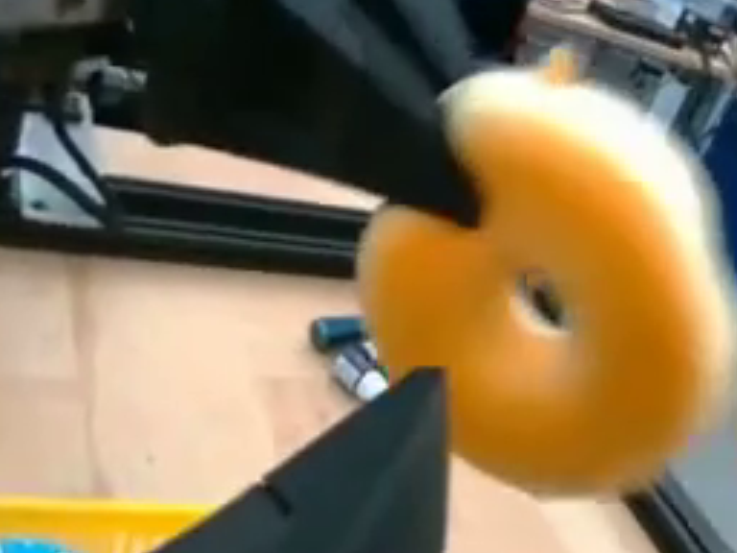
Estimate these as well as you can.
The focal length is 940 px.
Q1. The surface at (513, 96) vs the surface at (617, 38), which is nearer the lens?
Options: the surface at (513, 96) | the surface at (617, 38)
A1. the surface at (513, 96)

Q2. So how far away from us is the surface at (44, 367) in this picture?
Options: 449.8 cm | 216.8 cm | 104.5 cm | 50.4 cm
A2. 50.4 cm

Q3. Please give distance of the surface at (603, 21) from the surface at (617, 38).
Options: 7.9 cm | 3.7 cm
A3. 7.9 cm

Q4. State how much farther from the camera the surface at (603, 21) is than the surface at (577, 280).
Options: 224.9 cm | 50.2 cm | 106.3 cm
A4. 224.9 cm

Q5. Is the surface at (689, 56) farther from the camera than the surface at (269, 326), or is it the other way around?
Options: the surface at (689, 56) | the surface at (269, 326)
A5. the surface at (689, 56)

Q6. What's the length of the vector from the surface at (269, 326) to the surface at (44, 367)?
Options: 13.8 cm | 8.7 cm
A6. 13.8 cm

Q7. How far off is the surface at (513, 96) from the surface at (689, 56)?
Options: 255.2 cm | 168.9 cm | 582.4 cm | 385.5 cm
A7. 255.2 cm

